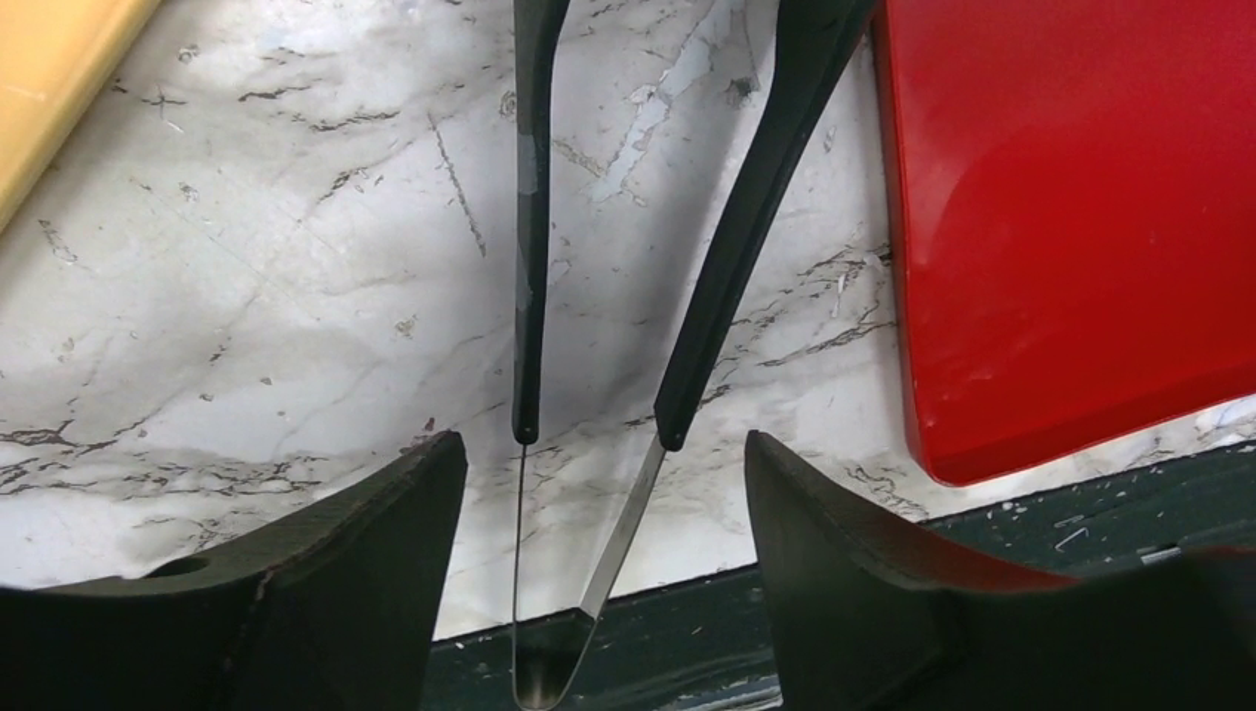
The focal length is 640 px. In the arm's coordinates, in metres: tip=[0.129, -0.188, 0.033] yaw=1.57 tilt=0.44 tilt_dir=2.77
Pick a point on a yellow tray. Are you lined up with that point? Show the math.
Yellow tray: at (67, 37)
Going straight down, the gripper lands at: (590, 392)
Gap right in the picture ≈ -0.092 m
Gap up in the picture ≈ 0.084 m
Picture right, in the arm's axes = (cos(yaw), sin(yaw)) = (cos(1.57), sin(1.57)) = (0.001, 1.000)
Picture up, in the arm's axes = (-sin(yaw), cos(yaw)) = (-1.000, 0.001)
Move = gap right × picture right + gap up × picture up = -0.092 × (0.001, 1.000) + 0.084 × (-1.000, 0.001) = (-0.084, -0.092) m
Target = tip + move = (0.129, -0.188) + (-0.084, -0.092) = (0.045, -0.280) m
Distance to move = √((-0.084)² + (-0.092)²) = 0.125 m
Lined up (within 0.02 m)? 0.125 ≥ 0.02, so no
